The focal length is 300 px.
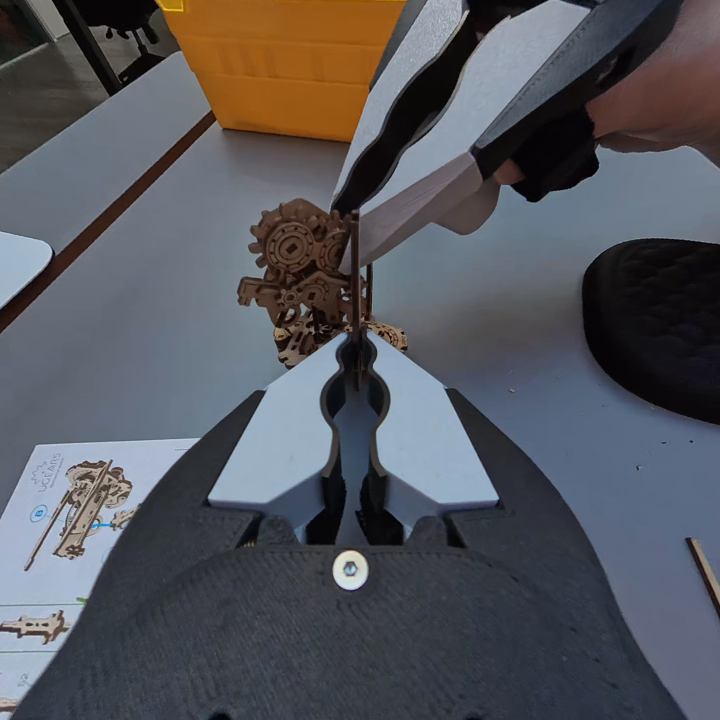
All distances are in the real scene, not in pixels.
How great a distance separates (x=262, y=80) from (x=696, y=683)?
475 mm

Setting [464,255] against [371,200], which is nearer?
[371,200]

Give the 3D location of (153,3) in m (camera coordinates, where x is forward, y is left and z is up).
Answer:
(1.832, 1.254, 2.164)

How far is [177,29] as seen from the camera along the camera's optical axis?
0.266 meters

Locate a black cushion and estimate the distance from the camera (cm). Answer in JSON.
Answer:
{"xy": [658, 327], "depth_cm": 17.1}

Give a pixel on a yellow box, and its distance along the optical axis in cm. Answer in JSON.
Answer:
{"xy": [288, 66], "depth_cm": 26.7}

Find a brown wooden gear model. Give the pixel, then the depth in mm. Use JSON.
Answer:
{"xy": [288, 272], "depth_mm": 126}

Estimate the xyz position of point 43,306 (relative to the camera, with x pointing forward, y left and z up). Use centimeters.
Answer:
(22.5, 23.6, 4.0)

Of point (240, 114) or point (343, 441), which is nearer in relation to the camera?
point (343, 441)

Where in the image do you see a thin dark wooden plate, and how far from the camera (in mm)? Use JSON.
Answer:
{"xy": [355, 296], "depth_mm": 129}

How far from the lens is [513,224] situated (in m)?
0.245

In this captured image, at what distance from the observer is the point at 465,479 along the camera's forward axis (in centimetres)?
6.9

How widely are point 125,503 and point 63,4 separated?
2503mm

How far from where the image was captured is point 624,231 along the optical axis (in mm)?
235

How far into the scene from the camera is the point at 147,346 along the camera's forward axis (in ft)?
0.667

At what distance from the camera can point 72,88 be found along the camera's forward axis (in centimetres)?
233.7

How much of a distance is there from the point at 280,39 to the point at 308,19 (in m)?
0.031

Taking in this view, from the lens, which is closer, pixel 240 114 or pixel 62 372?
pixel 62 372

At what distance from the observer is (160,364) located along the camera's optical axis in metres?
0.196

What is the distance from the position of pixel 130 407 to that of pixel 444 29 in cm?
23.4

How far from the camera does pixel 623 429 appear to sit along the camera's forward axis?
0.532 ft

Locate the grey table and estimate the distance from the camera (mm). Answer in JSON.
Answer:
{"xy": [136, 311], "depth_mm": 219}
